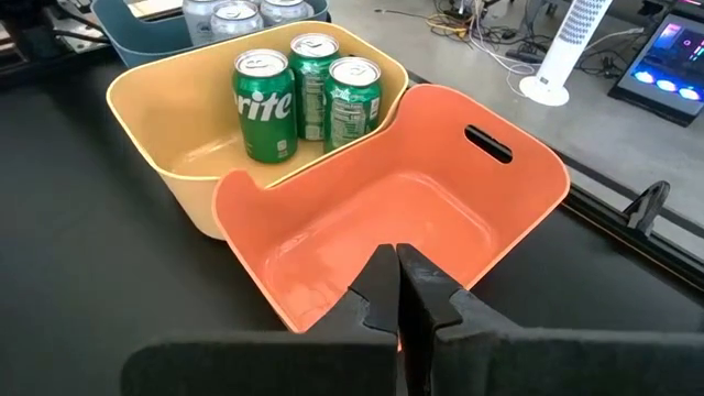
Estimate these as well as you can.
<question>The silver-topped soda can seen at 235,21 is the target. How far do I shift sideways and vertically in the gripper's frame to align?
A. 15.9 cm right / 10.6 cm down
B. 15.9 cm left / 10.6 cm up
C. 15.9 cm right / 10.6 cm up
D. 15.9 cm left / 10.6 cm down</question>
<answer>B</answer>
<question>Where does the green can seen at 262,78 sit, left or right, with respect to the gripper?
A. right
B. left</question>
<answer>B</answer>
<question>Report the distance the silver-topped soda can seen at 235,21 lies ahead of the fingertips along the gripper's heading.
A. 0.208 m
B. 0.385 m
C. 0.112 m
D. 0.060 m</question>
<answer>B</answer>
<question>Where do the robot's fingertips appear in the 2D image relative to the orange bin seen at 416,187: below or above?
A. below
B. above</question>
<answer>A</answer>
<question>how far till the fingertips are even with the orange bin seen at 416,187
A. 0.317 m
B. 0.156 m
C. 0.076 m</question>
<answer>A</answer>
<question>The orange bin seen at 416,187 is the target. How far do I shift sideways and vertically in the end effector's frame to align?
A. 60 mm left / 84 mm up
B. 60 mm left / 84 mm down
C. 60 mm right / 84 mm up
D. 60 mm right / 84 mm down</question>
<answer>D</answer>
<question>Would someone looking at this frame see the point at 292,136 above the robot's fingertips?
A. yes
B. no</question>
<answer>A</answer>
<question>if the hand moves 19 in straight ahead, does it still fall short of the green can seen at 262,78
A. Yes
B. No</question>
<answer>B</answer>
